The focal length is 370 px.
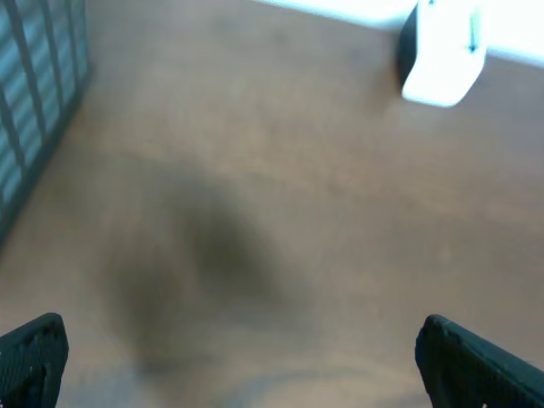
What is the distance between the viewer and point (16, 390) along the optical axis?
74 mm

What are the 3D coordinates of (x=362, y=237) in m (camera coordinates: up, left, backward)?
(-0.034, -0.090, -0.384)

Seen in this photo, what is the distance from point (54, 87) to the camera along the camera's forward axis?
334 mm

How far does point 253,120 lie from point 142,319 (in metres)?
0.252

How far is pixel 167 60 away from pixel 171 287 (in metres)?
0.291

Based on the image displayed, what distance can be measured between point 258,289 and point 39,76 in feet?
0.885

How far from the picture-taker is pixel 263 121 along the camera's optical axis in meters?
0.434

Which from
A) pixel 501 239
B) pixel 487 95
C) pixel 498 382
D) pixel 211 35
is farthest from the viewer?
pixel 487 95

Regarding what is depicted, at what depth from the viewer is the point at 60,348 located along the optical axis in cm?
9.0

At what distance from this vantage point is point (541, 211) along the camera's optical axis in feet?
1.535

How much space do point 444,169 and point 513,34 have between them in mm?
340

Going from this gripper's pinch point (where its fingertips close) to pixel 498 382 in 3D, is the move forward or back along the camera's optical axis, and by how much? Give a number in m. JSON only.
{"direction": "back", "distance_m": 0.025}

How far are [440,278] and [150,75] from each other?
39.0cm

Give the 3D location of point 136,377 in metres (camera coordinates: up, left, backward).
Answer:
(-0.131, 0.102, -0.266)

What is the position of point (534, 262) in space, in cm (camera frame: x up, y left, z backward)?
(-6.3, -28.3, -42.2)

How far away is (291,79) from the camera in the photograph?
48.5 centimetres

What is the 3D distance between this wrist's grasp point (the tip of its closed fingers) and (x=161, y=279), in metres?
0.233

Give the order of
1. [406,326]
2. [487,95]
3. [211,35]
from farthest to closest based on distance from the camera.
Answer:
[487,95], [211,35], [406,326]

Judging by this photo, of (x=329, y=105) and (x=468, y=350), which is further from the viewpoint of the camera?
(x=329, y=105)

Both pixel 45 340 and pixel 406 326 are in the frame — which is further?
pixel 406 326

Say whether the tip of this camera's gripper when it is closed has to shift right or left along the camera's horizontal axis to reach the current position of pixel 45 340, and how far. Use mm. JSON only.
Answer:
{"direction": "left", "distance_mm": 45}

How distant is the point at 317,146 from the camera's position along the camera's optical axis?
1.425 ft

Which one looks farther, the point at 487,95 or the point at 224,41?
the point at 487,95

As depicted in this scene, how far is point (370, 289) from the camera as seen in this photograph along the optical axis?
35.5 cm

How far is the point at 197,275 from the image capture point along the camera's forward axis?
320 mm

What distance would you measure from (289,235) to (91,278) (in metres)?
0.184

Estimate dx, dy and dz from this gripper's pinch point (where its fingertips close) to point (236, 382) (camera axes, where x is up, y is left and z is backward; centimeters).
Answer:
(-10.5, 1.9, -18.9)
